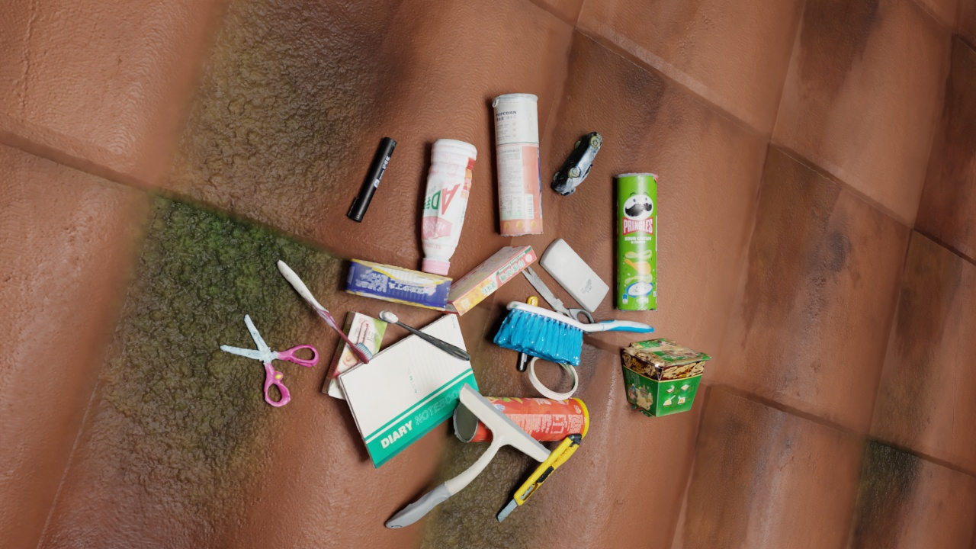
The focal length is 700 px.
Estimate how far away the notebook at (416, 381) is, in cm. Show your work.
Edges: (357, 428), (470, 362)
Real size across the view ≈ 19.0 cm
Apparent size = √((470 − 357)² + (428 − 362)²) = 131 px
Distance = focal length × real size ÷ apparent size = 700 × 19.0 ÷ 131 = 101.5 cm
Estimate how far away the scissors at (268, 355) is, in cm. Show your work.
Edges: (219, 347), (290, 399)
Real size across the view ≈ 12.0 cm
Apparent size = √((290 − 219)² + (399 − 347)²) = 88 px
Distance = focal length × real size ÷ apparent size = 700 × 12.0 ÷ 88 = 95.5 cm
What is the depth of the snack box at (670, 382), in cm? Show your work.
Edges: (620, 357), (710, 357)
Real size across the view ≈ 15.5 cm
Apparent size = 710 − 620 = 90 px
Distance = focal length × real size ÷ apparent size = 700 × 15.5 ÷ 90 = 120.6 cm
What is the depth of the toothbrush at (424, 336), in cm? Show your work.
Edges: (379, 312), (470, 359)
Real size across the view ≈ 14.9 cm
Apparent size = √((470 − 379)² + (359 − 312)²) = 102 px
Distance = focal length × real size ÷ apparent size = 700 × 14.9 ÷ 102 = 102.3 cm
